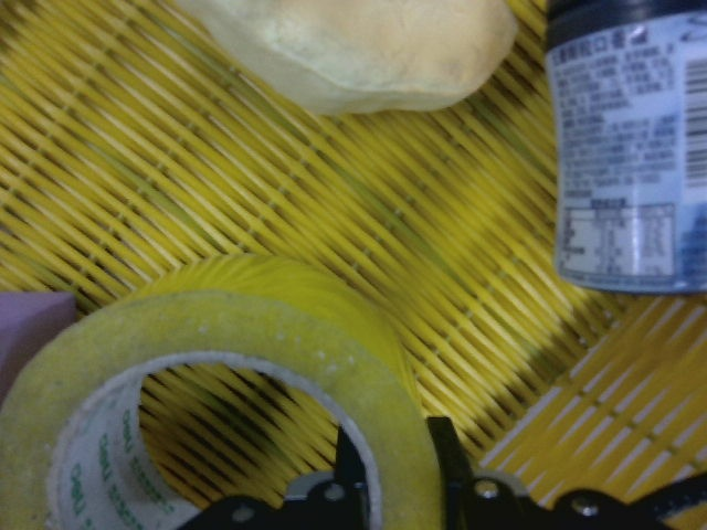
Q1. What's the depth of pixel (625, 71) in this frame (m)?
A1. Looks like 0.113 m.

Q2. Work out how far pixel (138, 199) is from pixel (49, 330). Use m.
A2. Approximately 0.048 m.

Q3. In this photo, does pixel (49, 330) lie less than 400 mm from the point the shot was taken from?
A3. yep

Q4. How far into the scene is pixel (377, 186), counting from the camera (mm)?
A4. About 163 mm from the camera.

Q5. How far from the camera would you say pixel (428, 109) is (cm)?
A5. Looks like 14.3 cm.

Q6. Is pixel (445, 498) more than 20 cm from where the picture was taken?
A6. nope

